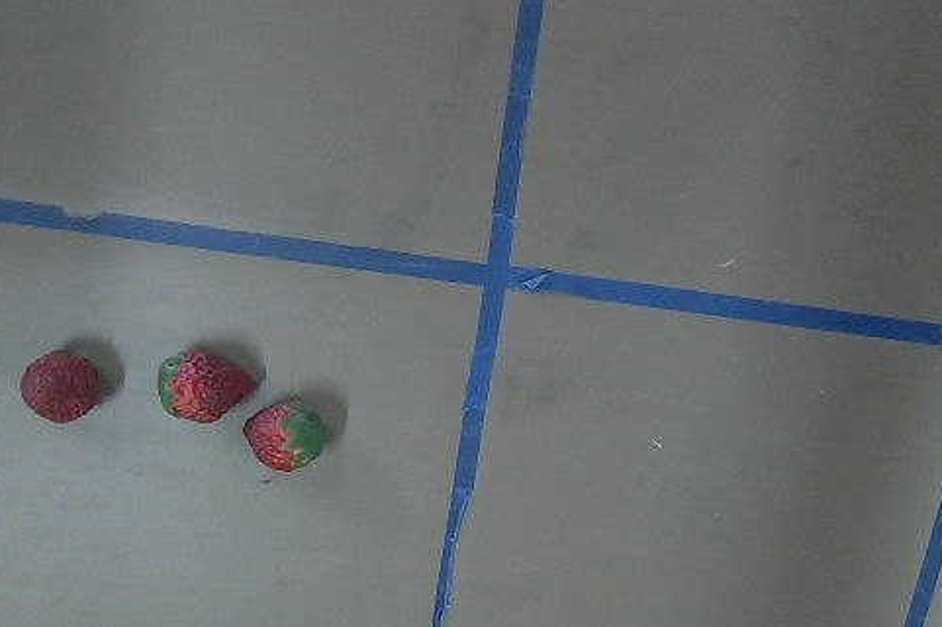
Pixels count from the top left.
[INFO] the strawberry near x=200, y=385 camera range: 15.2 inches.
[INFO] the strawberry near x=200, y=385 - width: 1.4 inches.
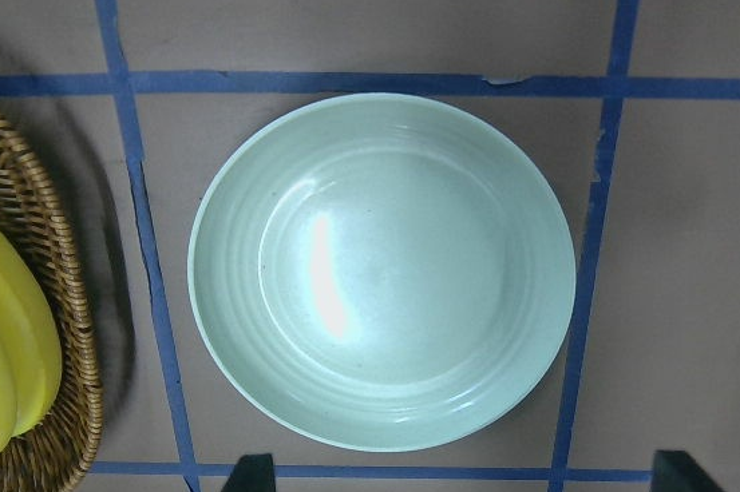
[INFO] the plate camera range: 13.1 inches.
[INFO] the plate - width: 7.6 inches.
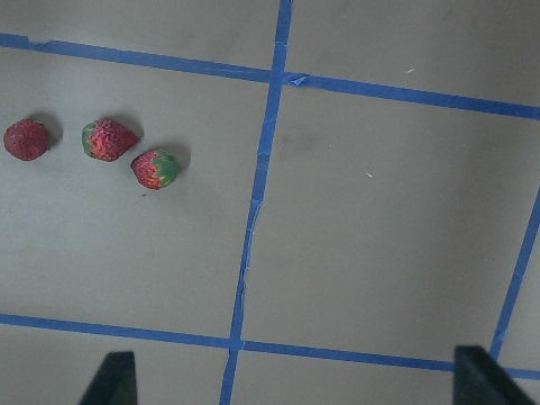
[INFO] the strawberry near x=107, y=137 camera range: 15.2 inches.
